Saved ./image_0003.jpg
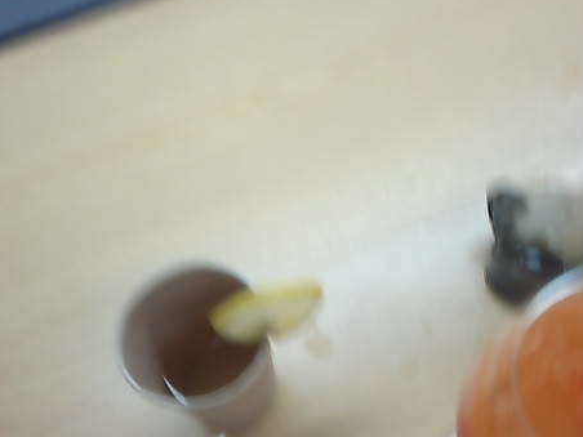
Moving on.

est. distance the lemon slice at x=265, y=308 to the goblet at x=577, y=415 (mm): 142
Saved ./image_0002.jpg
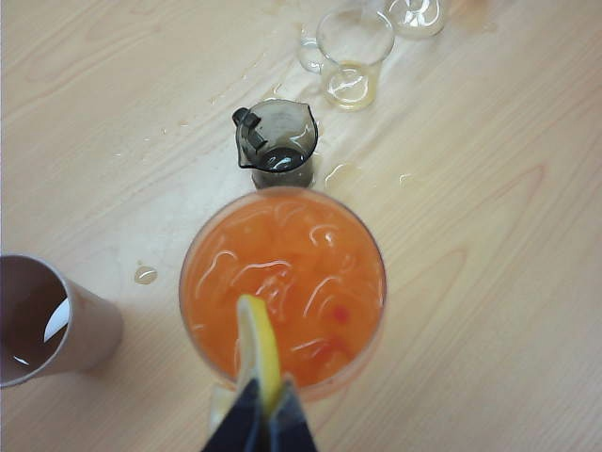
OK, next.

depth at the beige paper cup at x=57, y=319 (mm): 310
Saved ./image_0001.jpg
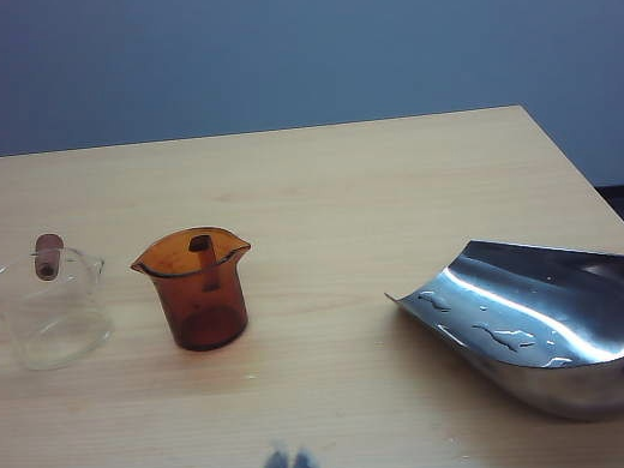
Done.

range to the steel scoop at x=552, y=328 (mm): 312
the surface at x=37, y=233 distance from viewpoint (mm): 538
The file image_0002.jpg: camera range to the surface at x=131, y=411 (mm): 305
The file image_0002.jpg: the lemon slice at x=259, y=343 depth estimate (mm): 108
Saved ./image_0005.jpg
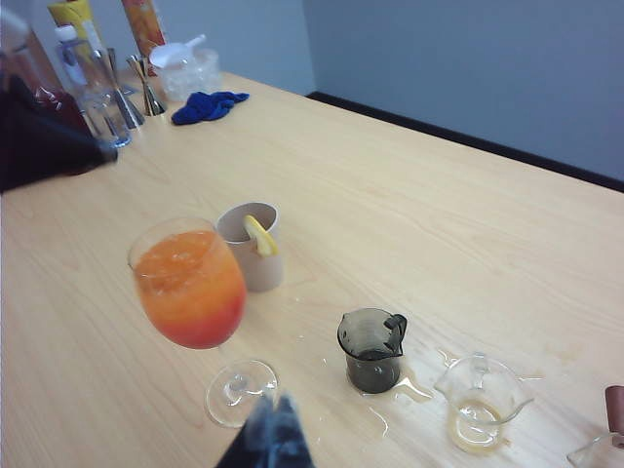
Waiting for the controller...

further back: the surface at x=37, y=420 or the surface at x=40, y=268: surface at x=40, y=268
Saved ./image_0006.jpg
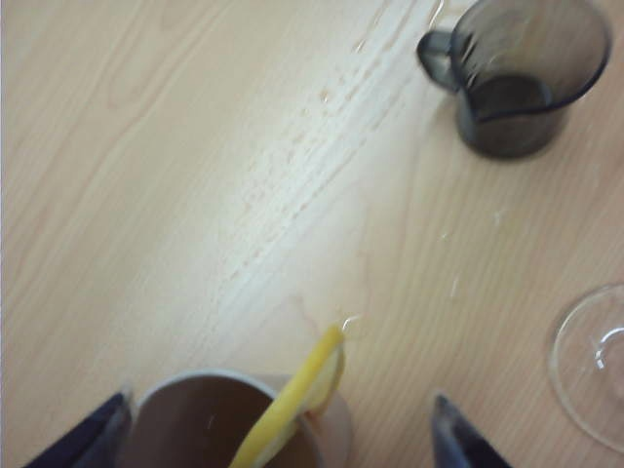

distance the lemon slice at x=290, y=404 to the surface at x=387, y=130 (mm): 175
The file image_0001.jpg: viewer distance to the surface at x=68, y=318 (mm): 404
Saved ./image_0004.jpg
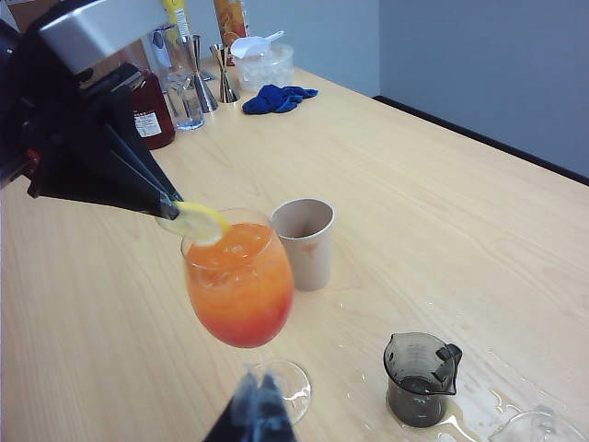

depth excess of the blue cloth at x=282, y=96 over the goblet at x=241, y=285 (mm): 694
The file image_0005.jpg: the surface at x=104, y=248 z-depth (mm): 669
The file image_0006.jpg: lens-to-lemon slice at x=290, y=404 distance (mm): 115
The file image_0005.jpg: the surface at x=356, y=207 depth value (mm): 657
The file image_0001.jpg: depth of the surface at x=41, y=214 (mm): 577
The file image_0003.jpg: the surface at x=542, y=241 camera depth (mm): 359
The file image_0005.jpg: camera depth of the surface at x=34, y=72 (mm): 767
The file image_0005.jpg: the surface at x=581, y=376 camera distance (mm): 410
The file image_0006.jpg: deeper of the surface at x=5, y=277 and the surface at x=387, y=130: surface at x=5, y=277
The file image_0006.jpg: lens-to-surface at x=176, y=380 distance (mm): 149
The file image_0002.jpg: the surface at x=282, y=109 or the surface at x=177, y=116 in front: surface at x=282, y=109
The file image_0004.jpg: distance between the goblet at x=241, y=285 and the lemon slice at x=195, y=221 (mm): 58
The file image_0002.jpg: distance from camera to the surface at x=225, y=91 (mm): 389
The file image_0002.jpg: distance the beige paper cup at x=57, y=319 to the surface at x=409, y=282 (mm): 262
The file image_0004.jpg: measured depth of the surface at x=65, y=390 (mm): 439
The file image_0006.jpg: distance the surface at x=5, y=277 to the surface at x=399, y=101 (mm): 282
